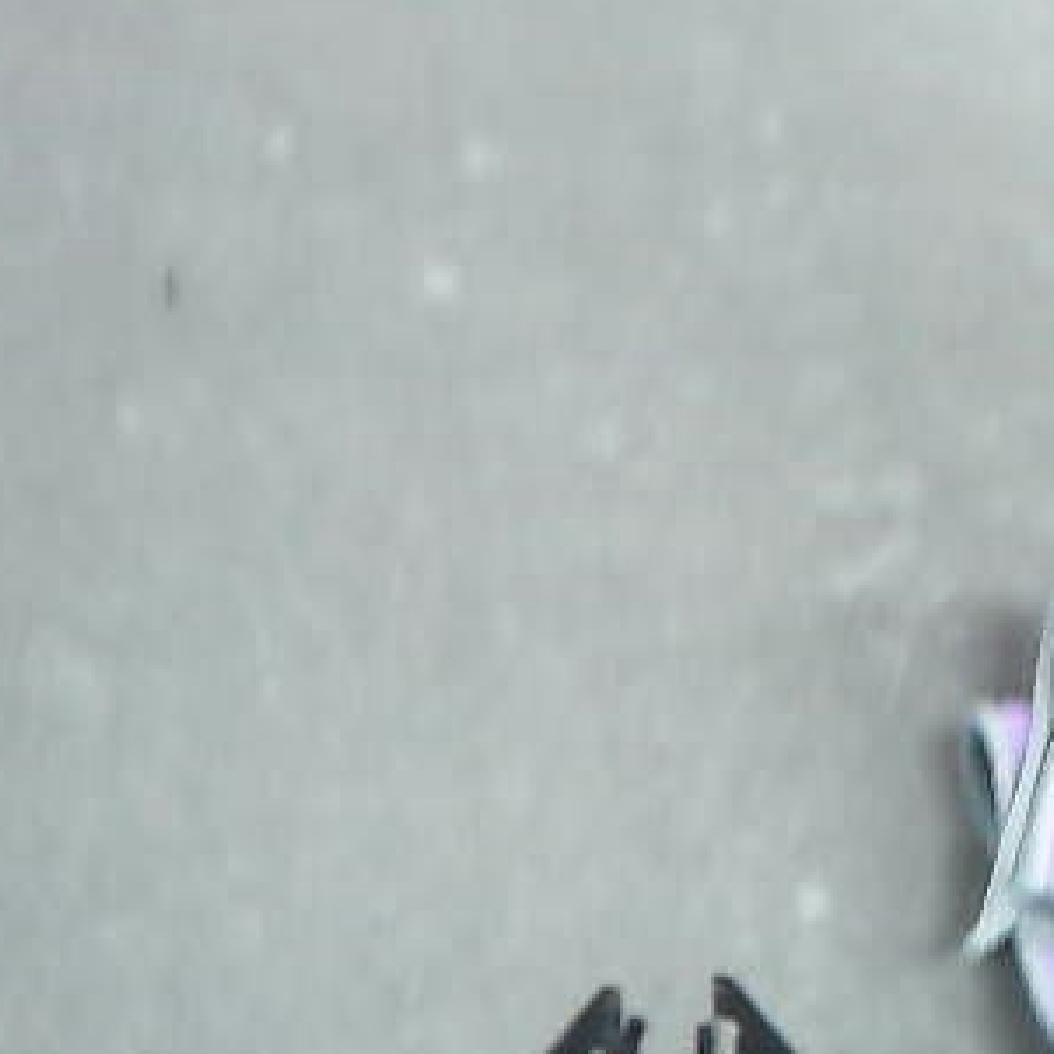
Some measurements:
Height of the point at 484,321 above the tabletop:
0.0 cm
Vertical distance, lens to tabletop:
27.7 cm
